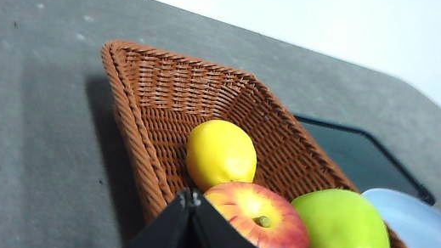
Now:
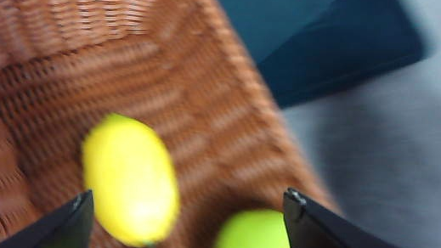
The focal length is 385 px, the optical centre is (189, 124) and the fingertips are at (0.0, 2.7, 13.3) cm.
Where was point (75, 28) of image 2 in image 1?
[183, 97]
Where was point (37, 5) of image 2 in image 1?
[168, 72]
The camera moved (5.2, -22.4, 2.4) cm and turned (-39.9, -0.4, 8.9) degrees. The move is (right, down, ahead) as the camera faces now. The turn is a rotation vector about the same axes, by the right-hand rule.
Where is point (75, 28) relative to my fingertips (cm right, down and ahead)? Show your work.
Same point in image 1: (183, 97)
Lens distortion: small
Corrected for the turn = (183, 97) rotated by (39.9, 0.4, -8.9) degrees = (151, -243)
Parallax in y = -243 - 28 = -271 px
Pixels from centre = -243 - 124 = -367 px
Depth = (focal length × move down - pixels from centre × move ahead) / parallax = (385 × (-22.4) - (-367) × 2.4) / (-271) = (-8624 - (-880.8)) / (-271) = -7743.2 / (-271) = 28.6 cm
Right of the camera = (x - centre x) × depth / focal length = (75 - 189) × 28.6 / 385 = -8.5 cm
Down from the camera = (y - centre y) × depth / focal length = (28 - 124) × 28.6 / 385 = -7.1 cm
Offset = (right, down, depth) - fingertips = (-8.5, -7.1, 28.6) - (0.0, 2.7, 13.3) = (-8.5, -9.8, 15.3) cm
Between the fingers? no
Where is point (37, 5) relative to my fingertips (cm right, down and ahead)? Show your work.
Same point in image 1: (168, 72)
Lens distortion: small
Corrected for the turn = (168, 72) rotated by (39.9, 0.4, -8.9) degrees = (122, -289)
Parallax in y = -289 - 5 = -294 px
Pixels from centre = -289 - 124 = -413 px
Depth = (focal length × move down - pixels from centre × move ahead) / parallax = (385 × (-22.4) - (-413) × 2.4) / (-294) = (-8624 - (-991.2)) / (-294) = -7632.8 / (-294) = 26.0 cm
Right of the camera = (x - centre x) × depth / focal length = (37 - 189) × 26.0 / 385 = -10.3 cm
Down from the camera = (y - centre y) × depth / focal length = (5 - 124) × 26.0 / 385 = -8.0 cm
Offset = (right, down, depth) - fingertips = (-10.3, -8.0, 26.0) - (0.0, 2.7, 13.3) = (-10.3, -10.7, 12.7) cm
Between the fingers? no
